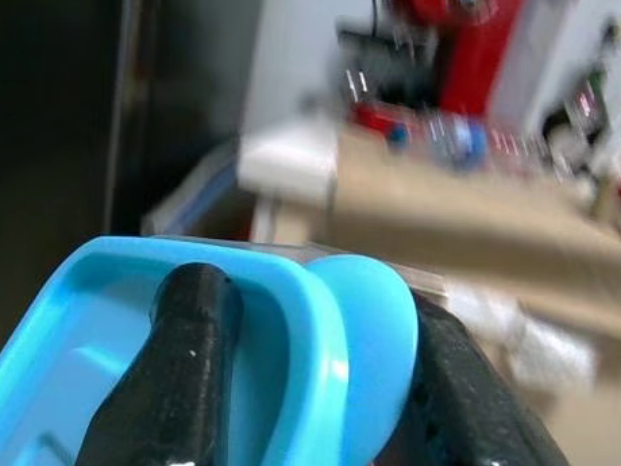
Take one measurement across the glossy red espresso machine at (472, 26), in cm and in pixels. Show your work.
Actual size: about 24.2 cm
Endpoints: (386, 2), (550, 49)
Size in pixels = sqrt((550 - 386)^2 + (49 - 2)^2) = 171 px
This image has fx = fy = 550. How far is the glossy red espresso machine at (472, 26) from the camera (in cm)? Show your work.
Distance from the camera = focal length * actual size / size in pixels = 550 * 24.2 / 171 = 77.8 cm
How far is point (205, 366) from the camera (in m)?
0.068
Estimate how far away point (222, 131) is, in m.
0.908
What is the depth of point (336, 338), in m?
0.077
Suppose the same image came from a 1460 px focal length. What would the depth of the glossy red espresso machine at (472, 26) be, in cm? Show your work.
Distance from the camera = focal length * actual size / size in pixels = 1460 * 24.2 / 171 = 206.6 cm
